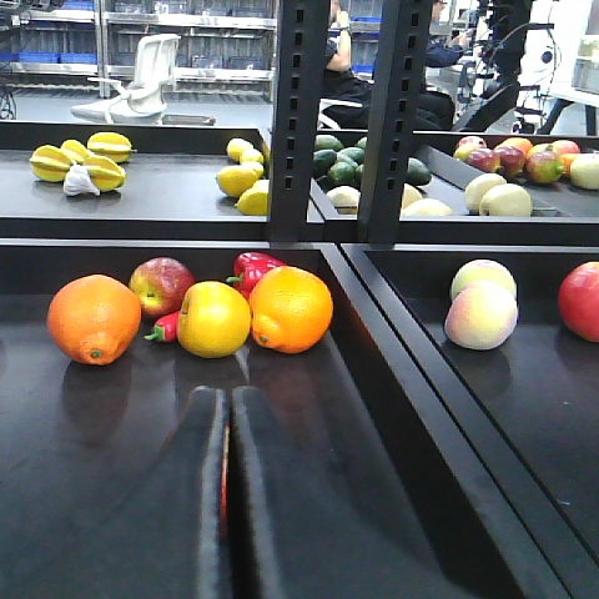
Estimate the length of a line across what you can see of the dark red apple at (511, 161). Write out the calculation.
Physical size ≈ 7.0 cm
Endpoints: (508, 146), (514, 175)
Size in the image = √((514 − 508)² + (175 − 146)²) = 30 px
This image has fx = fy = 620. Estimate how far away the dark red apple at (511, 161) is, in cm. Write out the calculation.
Distance from the camera = focal length × physical size ÷ size in the image = 620 × 7.0 ÷ 30 = 144.7 cm
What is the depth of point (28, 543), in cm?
43.8
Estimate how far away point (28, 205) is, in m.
1.15
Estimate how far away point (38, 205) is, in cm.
115.0
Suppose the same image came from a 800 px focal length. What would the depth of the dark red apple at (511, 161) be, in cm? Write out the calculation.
Distance from the camera = focal length × physical size ÷ size in the image = 800 × 7.0 ÷ 30 = 186.7 cm
